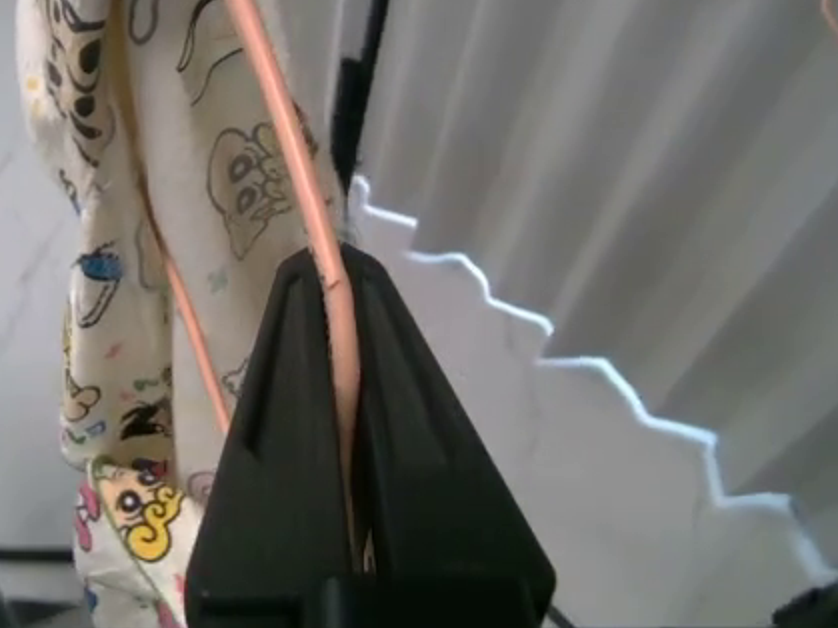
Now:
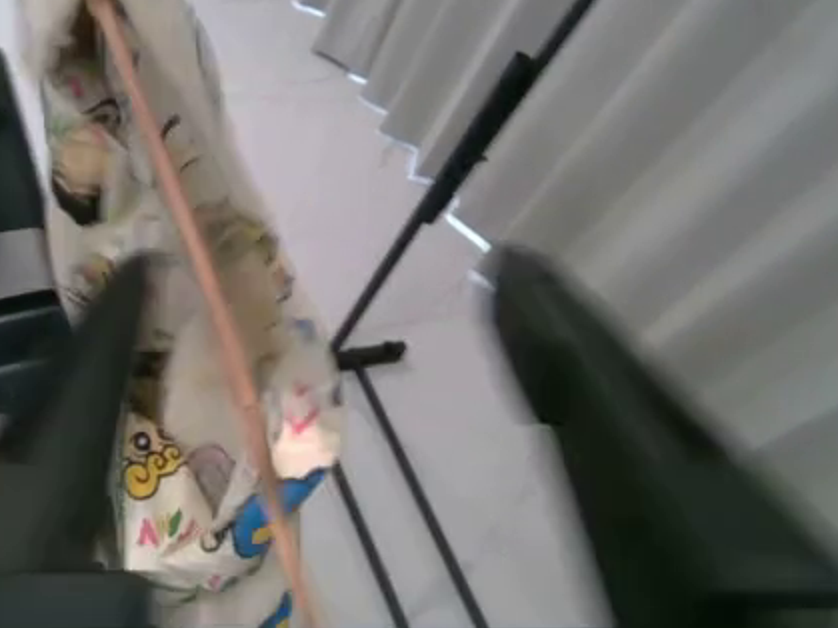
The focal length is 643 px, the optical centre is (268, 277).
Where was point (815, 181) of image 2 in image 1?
[667, 53]
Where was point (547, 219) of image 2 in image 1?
[452, 171]
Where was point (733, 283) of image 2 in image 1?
[636, 170]
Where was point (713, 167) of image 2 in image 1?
[575, 71]
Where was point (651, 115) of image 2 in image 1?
[502, 43]
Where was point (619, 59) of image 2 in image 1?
[454, 2]
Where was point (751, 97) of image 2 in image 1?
out of view
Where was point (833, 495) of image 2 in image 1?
[801, 331]
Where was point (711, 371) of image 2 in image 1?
[651, 257]
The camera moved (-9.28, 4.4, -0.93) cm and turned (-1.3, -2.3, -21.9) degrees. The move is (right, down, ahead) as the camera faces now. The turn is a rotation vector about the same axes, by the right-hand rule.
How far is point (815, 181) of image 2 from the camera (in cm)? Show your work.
In image 1: (667, 53)
Lens distortion: too large to triangulate
Estimated depth ≈ 102.6 cm
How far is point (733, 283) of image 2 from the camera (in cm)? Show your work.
In image 1: (636, 170)
Lens distortion: too large to triangulate
Estimated depth ≈ 115.4 cm
